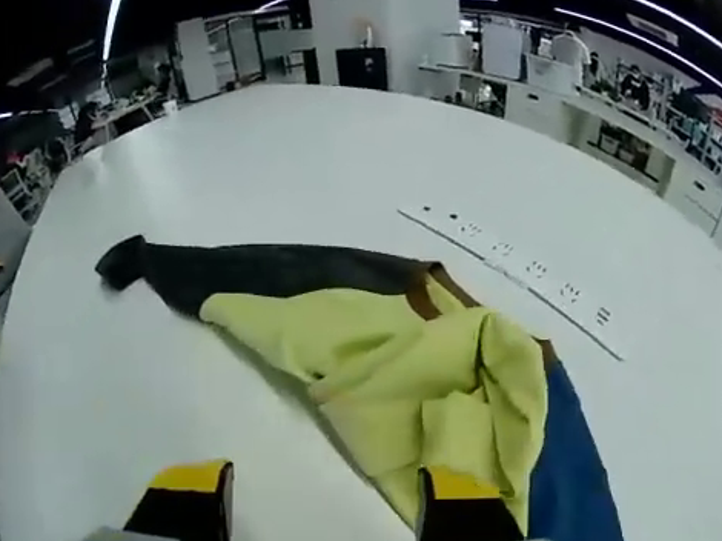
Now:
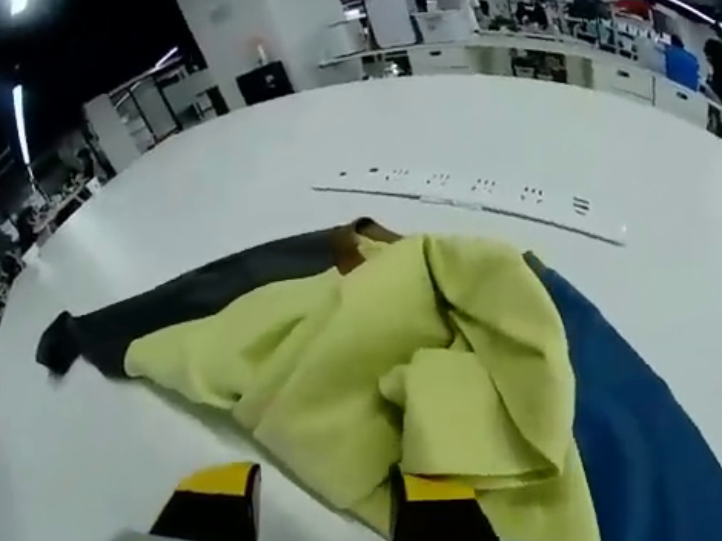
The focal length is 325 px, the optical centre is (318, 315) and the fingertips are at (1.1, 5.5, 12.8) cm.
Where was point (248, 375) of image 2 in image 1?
[332, 364]
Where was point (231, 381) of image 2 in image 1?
[318, 365]
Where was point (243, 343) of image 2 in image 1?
[338, 340]
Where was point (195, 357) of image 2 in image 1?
[289, 334]
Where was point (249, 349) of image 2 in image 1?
[342, 346]
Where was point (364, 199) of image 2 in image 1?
[438, 240]
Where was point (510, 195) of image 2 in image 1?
[553, 287]
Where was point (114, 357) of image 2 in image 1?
[186, 296]
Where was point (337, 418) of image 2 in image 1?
[389, 414]
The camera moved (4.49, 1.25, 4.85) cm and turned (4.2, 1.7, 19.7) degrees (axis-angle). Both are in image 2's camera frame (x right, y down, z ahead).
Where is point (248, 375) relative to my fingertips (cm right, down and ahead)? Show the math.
Match in image 1: (332, 364)
Lens distortion: small
Without the rotation = (332, 364) rotated by (-4.2, -1.7, -19.7) degrees = (343, 382)
Parallax in x = 343 - 248 = 95 px
Pixels from centre = 343 - 318 = 25 px
Depth = (focal length × move right - pixels from centre × move ahead) / parallax = (325 × 4.49 - 25 × 4.85) / 95 = (1459.25 - 121.25) / 95 = 1338 / 95 = 14.1 cm
Right of the camera = (x - centre x) × depth / focal length = (248 - 318) × 14.1 / 325 = -3.0 cm
Down from the camera = (y - centre y) × depth / focal length = (375 - 315) × 14.1 / 325 = 2.6 cm
From the fingertips = (right, down, depth) - fingertips = (-3.0, 2.6, 14.1) - (1.1, 5.5, 12.8) = (-4.1, -2.9, 1.3) cm
Between the fingers? no
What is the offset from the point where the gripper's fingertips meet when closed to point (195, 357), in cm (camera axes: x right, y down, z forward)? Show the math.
Match in image 1: (289, 334)
Lens distortion: small
Without the rotation = (289, 334) rotated by (-4.2, -1.7, -19.7) degrees = (291, 368)
Parallax in x = 291 - 195 = 96 px
Pixels from centre = 291 - 318 = -27 px
Depth = (focal length × move right - pixels from centre × move ahead) / parallax = (325 × 4.49 - (-27) × 4.85) / 96 = (1459.25 - (-130.95)) / 96 = 1590.2 / 96 = 16.6 cm
Right of the camera ≈ -6.6 cm
Down from the camera ≈ 2.3 cm
From the fingertips = (right, down, depth) - fingertips = (-6.6, 2.3, 16.6) - (1.1, 5.5, 12.8) = (-7.7, -3.2, 3.8) cm
Between the fingers? no
